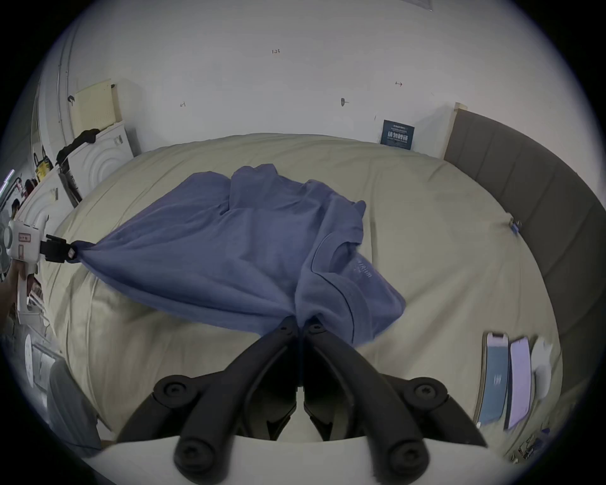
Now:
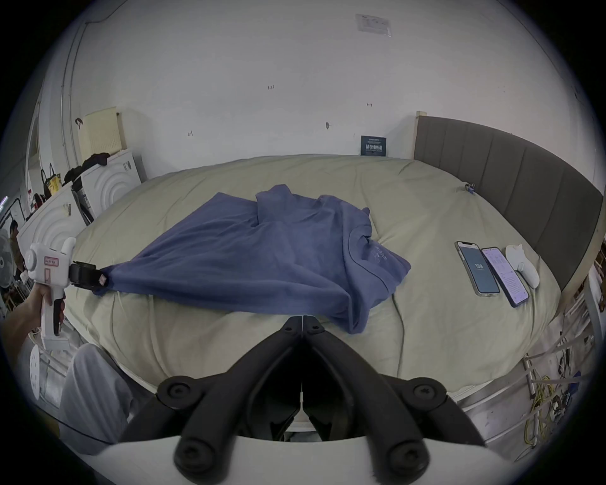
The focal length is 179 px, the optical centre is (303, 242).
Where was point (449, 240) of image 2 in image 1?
[478, 334]
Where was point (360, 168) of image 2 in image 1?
[376, 165]
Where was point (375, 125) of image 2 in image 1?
[403, 111]
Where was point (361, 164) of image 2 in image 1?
[378, 159]
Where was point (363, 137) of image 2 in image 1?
[385, 122]
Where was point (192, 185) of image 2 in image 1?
[166, 170]
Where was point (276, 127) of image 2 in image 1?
[279, 99]
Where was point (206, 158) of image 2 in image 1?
[199, 132]
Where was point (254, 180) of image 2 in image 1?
[227, 171]
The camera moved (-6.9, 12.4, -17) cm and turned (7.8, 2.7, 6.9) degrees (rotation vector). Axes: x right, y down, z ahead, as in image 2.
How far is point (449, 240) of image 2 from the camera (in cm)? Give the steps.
Same point in image 1: (478, 334)
Lens distortion: too large to triangulate
Depth ≈ 31.2 cm
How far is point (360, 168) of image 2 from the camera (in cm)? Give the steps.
Same point in image 1: (376, 165)
Lens distortion: too large to triangulate
Depth ≈ 68.0 cm
